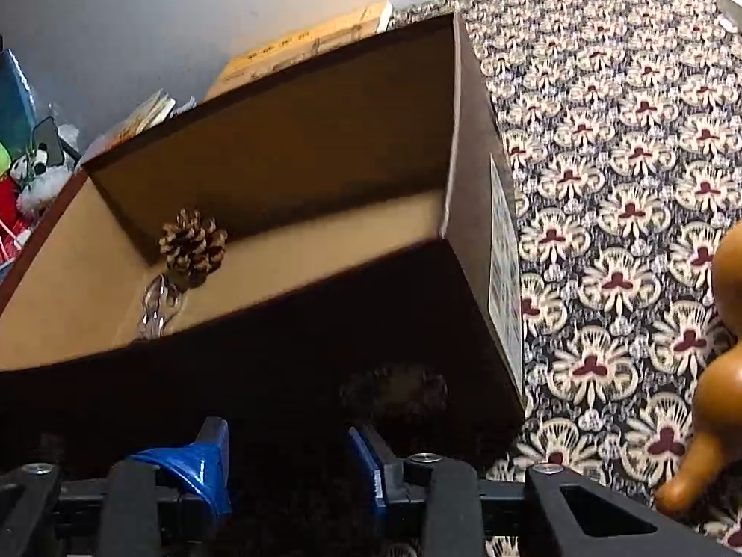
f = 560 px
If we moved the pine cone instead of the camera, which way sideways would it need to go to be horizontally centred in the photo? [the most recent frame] right
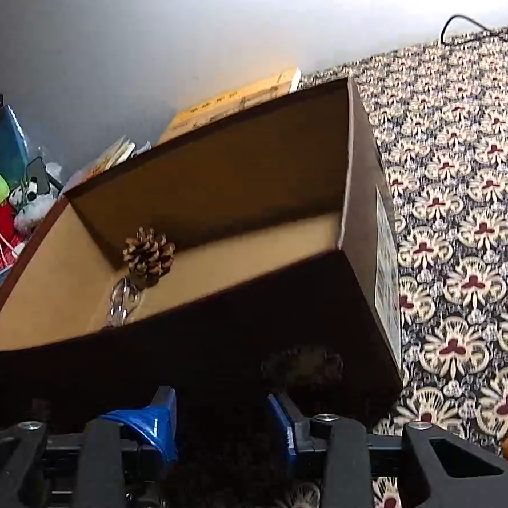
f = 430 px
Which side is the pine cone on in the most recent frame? left
